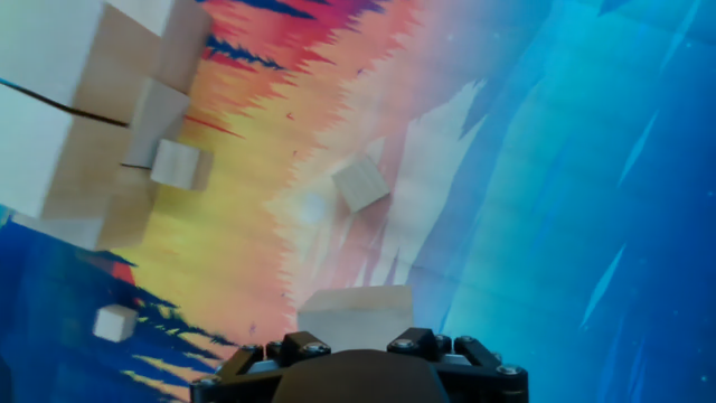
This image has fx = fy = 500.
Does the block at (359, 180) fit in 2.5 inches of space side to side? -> yes
